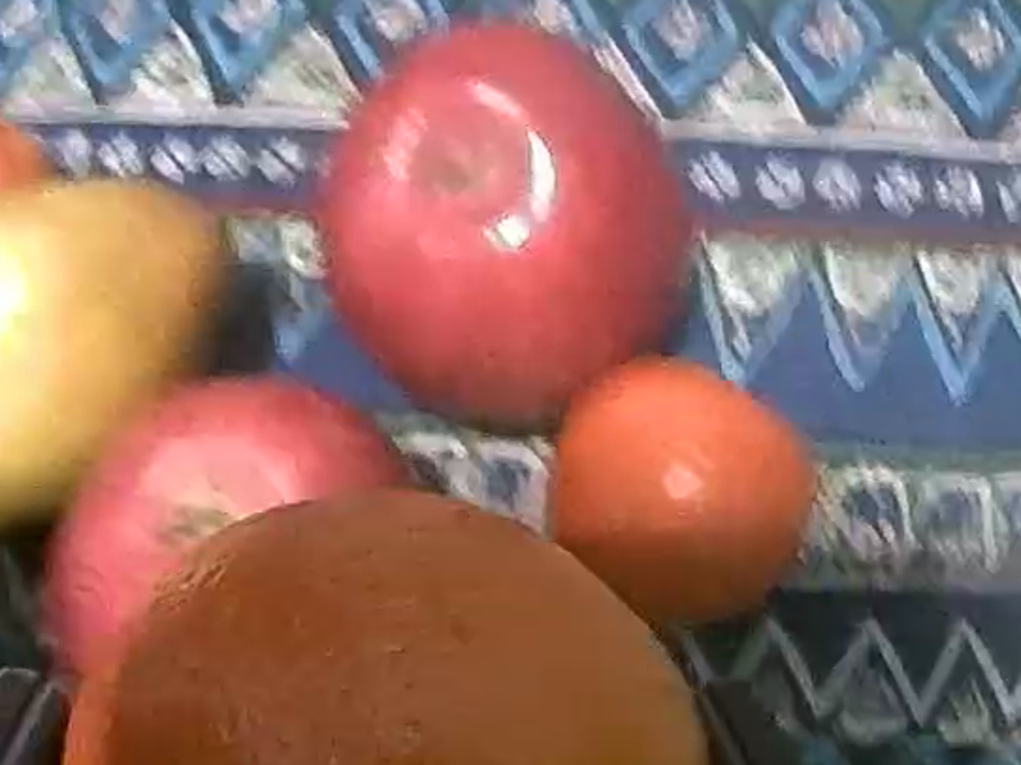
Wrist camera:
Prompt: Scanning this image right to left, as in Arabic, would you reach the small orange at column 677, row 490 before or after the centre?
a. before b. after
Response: a

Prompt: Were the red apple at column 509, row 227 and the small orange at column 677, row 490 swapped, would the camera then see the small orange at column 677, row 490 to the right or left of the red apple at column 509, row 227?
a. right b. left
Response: b

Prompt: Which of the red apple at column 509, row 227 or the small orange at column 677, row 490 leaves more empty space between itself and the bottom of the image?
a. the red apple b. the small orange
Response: a

